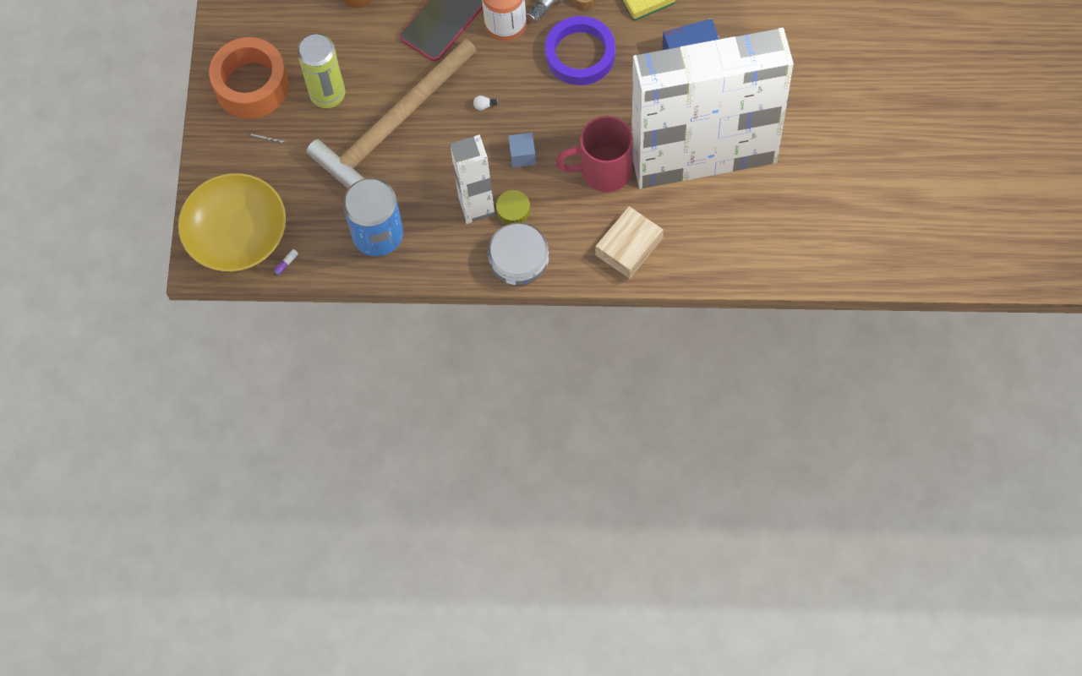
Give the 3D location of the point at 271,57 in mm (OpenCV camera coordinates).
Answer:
(-394, -411, 2986)

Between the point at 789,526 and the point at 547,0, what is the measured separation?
102.9cm

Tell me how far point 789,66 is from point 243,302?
1350 mm

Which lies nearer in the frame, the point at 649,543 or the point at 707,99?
the point at 707,99

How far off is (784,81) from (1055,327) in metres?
1.11

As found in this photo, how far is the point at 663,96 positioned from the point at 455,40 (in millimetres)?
467

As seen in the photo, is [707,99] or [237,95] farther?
[237,95]

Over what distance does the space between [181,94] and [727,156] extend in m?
1.35

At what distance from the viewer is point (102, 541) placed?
3.52m

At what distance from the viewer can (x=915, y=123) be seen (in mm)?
2963

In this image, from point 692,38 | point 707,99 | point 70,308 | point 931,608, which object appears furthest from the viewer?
point 70,308

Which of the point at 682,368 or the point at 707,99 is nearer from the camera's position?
the point at 707,99

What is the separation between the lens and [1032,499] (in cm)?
349.3

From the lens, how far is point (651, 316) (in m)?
3.64

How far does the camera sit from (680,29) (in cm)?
295.9

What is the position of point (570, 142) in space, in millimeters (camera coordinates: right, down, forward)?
(42, -285, 2971)

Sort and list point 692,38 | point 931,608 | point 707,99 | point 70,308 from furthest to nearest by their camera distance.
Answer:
point 70,308 → point 931,608 → point 692,38 → point 707,99

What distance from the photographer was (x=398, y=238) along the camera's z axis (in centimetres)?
289.8

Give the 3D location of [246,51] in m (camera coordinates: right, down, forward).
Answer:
(-0.434, -0.421, 3.006)

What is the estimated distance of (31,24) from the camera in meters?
3.91

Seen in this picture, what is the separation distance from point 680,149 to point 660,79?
189 mm

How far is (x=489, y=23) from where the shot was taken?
300.8cm

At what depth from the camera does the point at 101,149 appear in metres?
3.81
